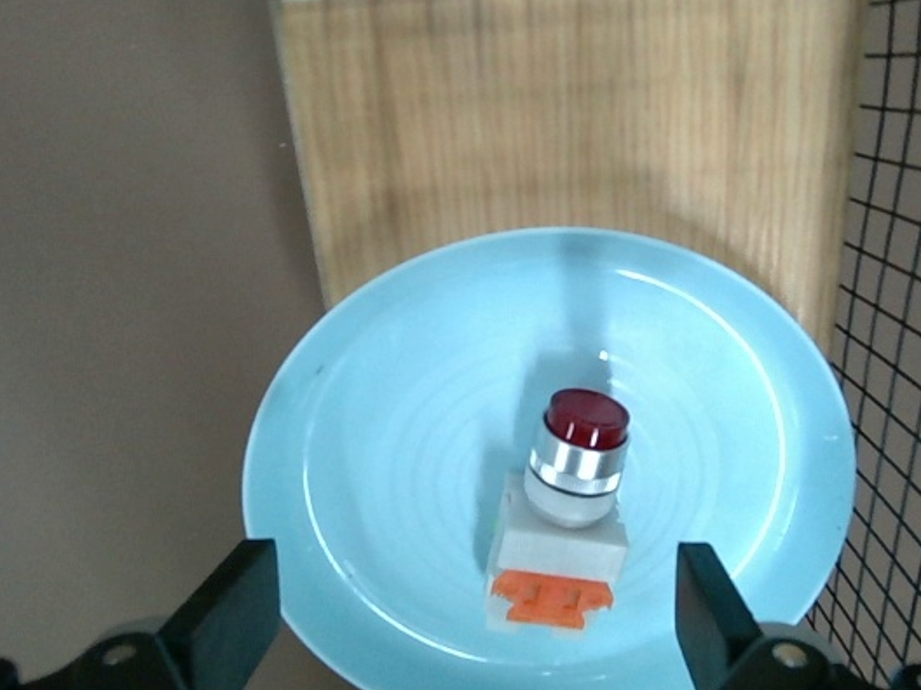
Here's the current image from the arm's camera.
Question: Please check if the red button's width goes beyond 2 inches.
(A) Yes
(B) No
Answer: (B)

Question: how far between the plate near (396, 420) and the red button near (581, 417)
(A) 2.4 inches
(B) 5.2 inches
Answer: (A)

